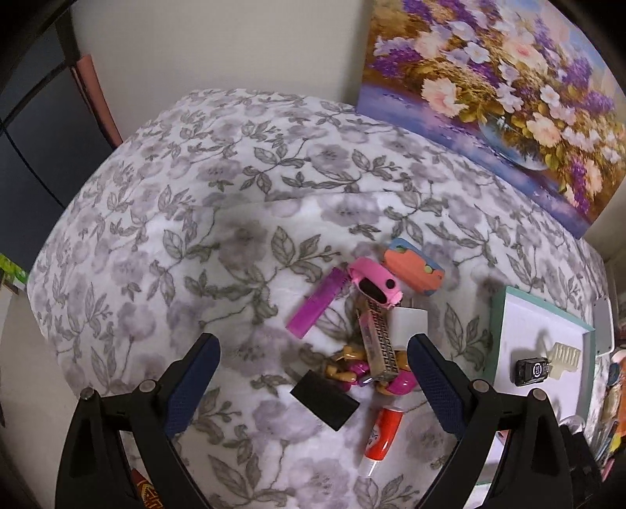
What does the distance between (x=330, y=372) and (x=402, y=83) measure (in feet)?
1.490

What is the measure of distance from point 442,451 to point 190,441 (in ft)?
0.853

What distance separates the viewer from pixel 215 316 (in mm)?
232

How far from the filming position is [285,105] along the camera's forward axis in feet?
1.340

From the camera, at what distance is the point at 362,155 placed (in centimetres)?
33.5

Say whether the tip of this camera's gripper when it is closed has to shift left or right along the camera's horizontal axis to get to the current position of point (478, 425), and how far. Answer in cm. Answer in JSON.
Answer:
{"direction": "right", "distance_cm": 4.9}

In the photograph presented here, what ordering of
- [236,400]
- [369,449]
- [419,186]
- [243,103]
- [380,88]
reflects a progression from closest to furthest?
[369,449], [236,400], [419,186], [380,88], [243,103]

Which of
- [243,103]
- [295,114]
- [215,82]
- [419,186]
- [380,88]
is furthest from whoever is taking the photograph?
[215,82]

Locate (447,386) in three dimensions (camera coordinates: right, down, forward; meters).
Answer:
(0.050, 0.043, 0.071)

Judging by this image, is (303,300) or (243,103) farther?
(243,103)

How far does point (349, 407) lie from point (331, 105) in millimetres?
499

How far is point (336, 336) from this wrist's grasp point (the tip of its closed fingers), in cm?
10.3

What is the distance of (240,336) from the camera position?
22.4 cm

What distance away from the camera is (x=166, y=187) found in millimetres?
313

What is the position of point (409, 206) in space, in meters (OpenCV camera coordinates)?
(0.126, -0.081, 0.288)

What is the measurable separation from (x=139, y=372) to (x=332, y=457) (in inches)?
8.76

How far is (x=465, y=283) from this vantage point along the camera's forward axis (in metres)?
0.247

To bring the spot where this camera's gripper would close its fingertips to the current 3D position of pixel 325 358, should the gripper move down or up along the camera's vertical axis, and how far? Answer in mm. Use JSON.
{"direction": "down", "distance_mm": 49}

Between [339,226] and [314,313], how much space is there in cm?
10.9

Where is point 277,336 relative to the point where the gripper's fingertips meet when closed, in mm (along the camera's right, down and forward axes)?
(-33, 30, 94)

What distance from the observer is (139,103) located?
598 millimetres

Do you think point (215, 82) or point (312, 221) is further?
point (215, 82)

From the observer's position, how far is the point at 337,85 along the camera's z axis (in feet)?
1.312

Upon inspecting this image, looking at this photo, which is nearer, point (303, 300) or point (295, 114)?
point (303, 300)

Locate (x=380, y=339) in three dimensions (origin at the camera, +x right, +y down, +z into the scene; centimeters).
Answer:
(5.7, 5.9, 18.9)

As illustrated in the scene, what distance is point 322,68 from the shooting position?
376mm

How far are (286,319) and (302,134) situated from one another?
0.302 metres
